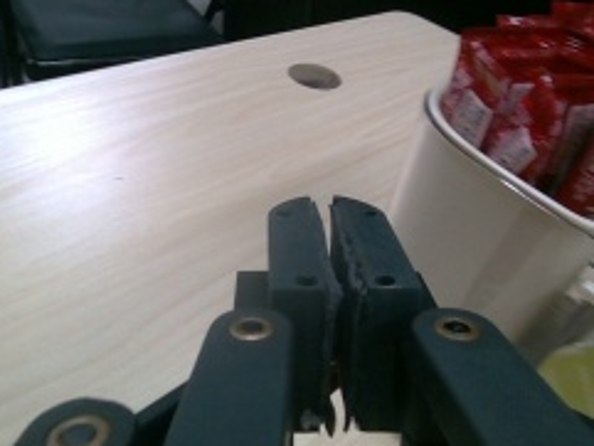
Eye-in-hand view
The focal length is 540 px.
Input: Out of the point at [151, 393] and the point at [484, 11], which is closer in? Return JSON.
Output: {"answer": "point at [151, 393]"}
Input: Is the smooth white plastic tub at pixel [471, 235] in front of the point at [136, 215], as seen from the camera? Return JSON.
Output: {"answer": true}
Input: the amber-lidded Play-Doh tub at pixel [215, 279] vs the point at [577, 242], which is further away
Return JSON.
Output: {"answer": null}
